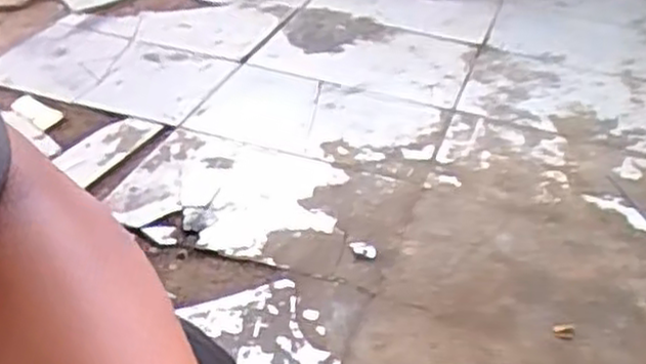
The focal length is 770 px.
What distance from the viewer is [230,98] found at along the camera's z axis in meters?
1.219

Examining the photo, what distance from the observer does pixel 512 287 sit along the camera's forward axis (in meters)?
0.943

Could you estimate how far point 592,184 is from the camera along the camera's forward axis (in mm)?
1104

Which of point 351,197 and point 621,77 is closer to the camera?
point 351,197

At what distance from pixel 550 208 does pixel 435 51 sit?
43.2cm

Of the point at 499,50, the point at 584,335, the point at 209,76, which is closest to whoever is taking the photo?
the point at 584,335

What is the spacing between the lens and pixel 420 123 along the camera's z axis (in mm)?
1224

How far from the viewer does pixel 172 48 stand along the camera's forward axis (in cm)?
131.0

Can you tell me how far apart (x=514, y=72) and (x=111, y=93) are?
67.4 cm

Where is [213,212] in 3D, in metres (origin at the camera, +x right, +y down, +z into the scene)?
(-0.141, 0.040, 1.017)

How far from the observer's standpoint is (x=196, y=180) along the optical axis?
1074mm

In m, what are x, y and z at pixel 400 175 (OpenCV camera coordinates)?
(0.113, -0.009, 1.108)

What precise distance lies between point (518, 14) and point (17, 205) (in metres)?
1.359

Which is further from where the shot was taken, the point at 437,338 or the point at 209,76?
the point at 209,76

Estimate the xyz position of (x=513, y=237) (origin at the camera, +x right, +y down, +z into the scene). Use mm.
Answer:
(254, 73, 1019)

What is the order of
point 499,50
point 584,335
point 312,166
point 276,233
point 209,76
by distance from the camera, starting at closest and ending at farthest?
point 584,335 < point 276,233 < point 312,166 < point 209,76 < point 499,50

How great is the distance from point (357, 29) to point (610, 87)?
1.521 feet

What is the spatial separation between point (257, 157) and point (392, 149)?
0.201m

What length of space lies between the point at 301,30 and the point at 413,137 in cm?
38.9

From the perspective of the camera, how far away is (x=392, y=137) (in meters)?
1.179

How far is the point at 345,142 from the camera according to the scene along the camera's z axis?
3.801 feet

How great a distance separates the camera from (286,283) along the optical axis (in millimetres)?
924
